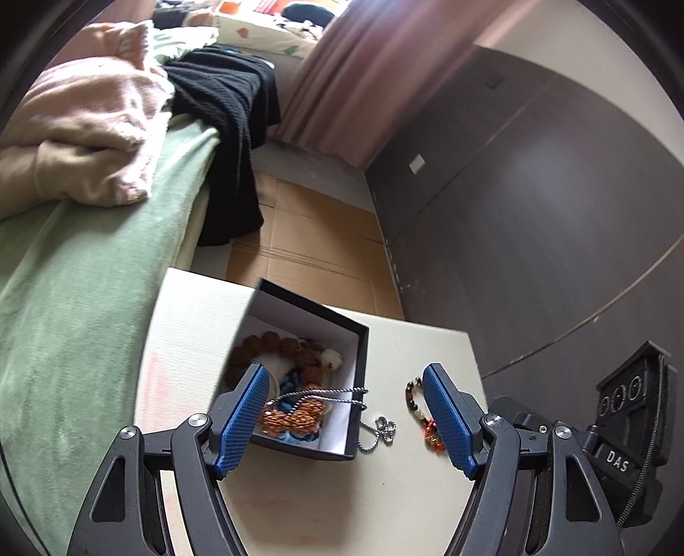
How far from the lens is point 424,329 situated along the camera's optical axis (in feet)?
1.186

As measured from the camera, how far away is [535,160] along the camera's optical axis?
1.995 feet

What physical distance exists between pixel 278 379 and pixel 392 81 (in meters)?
1.477

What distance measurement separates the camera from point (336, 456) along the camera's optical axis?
0.508 feet

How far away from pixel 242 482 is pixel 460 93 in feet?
5.047

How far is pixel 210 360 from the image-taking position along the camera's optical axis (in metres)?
0.195

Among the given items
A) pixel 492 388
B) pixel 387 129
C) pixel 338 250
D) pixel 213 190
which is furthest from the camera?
pixel 387 129

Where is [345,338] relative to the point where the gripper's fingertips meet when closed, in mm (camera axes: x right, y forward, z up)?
(2, 105, -3)

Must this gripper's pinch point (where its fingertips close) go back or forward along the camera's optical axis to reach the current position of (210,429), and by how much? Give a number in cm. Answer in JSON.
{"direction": "back", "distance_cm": 5.8}

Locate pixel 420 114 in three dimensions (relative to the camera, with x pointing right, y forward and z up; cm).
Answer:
(42.9, 117.9, 103.2)

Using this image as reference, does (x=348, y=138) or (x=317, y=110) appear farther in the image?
(x=348, y=138)

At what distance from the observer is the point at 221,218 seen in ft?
2.116

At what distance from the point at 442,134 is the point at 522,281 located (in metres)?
0.822

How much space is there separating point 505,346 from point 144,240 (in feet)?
2.721

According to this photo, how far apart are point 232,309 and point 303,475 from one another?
162mm

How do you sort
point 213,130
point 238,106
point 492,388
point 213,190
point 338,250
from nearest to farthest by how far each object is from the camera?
1. point 213,130
2. point 238,106
3. point 213,190
4. point 492,388
5. point 338,250

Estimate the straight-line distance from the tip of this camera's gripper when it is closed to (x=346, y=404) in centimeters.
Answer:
8.1

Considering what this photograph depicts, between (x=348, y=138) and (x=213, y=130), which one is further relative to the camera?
(x=348, y=138)

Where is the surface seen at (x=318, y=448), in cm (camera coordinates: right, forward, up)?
(-2.1, 19.3, -12.6)

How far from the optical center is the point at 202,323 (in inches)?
8.16

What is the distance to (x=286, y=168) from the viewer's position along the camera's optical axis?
1.196 m

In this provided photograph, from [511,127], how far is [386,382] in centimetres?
102.4

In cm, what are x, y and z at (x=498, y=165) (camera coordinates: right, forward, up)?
(55.8, 74.4, 47.7)

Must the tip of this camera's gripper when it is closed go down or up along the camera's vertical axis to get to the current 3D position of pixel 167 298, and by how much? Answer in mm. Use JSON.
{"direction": "up", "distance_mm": 34}

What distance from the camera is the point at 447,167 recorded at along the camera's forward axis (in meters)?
0.970

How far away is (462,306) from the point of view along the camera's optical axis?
0.817m
